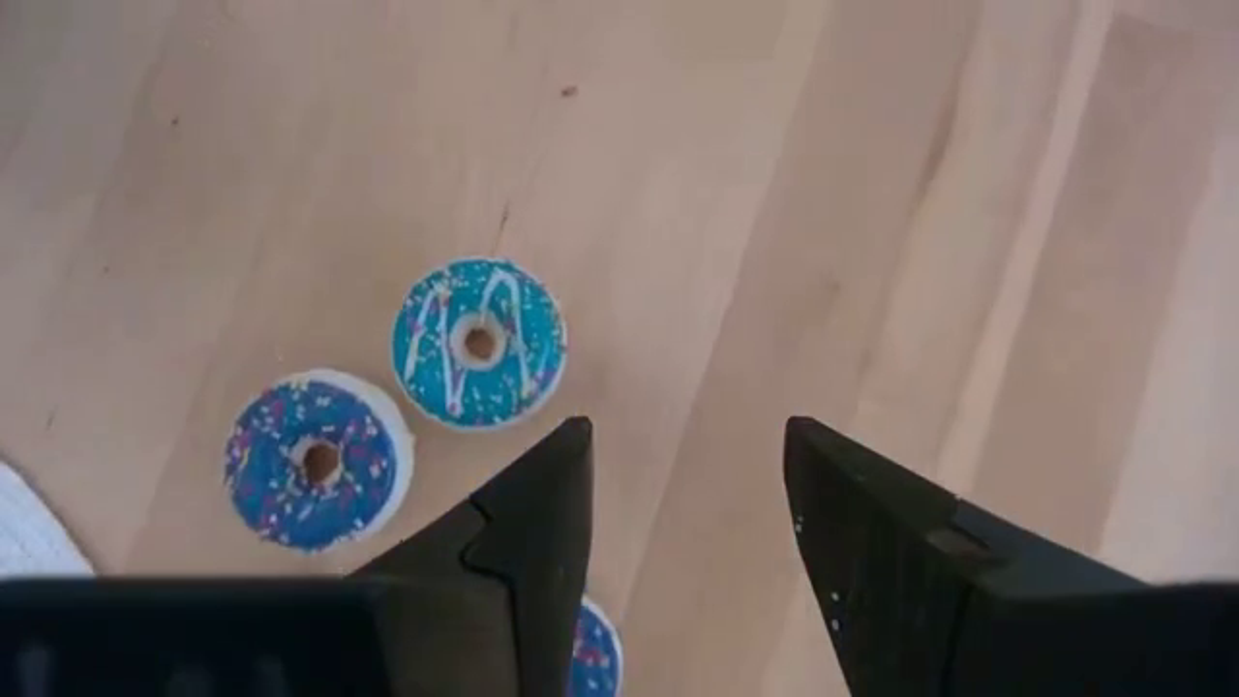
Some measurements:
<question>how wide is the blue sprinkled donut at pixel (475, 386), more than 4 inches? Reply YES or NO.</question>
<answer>NO</answer>
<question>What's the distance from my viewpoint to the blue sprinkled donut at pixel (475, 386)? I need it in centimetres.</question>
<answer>About 17.5 centimetres from the camera.</answer>
